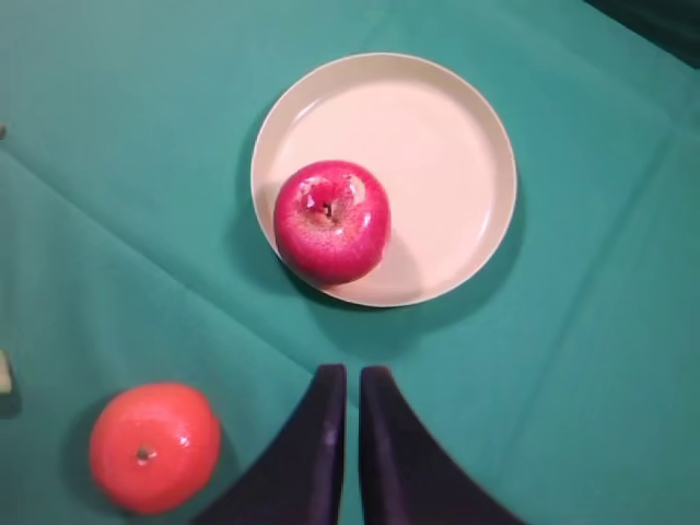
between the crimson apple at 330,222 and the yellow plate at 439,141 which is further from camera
The yellow plate.
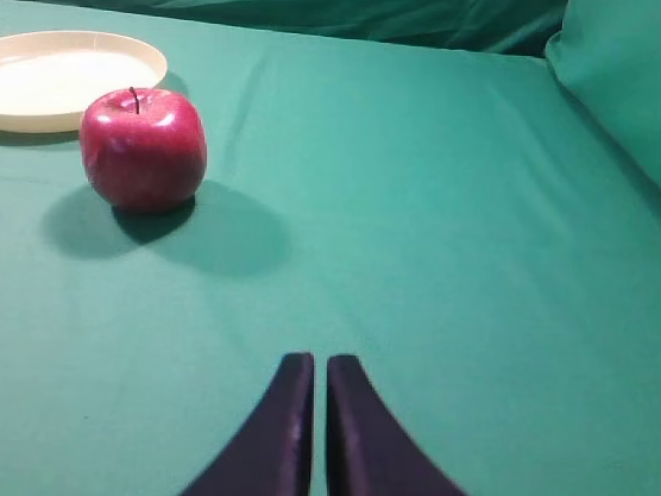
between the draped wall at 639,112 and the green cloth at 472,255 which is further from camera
The draped wall.
